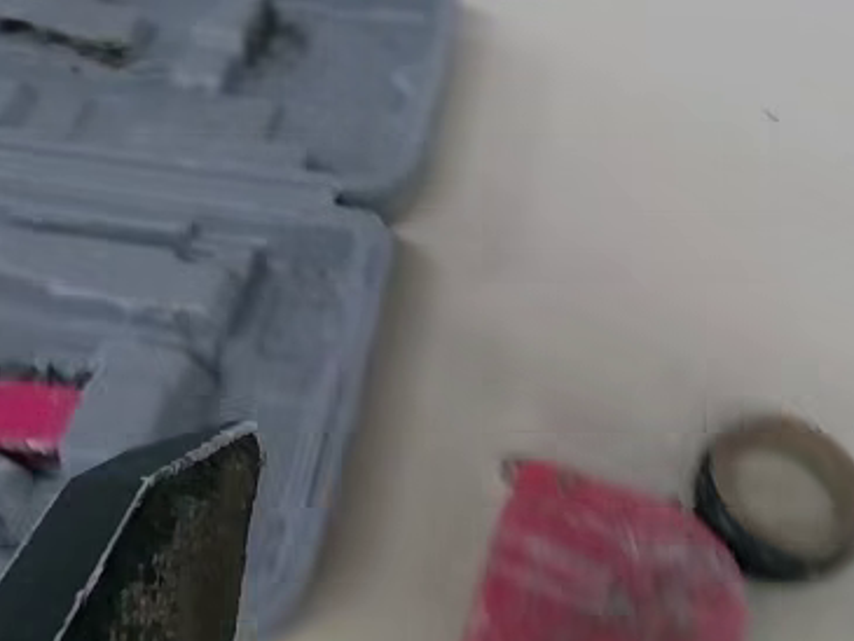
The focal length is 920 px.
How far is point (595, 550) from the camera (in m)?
0.202
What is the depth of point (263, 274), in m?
0.258
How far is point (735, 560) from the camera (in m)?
0.216
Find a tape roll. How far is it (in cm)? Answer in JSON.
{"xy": [780, 557], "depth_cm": 21.2}
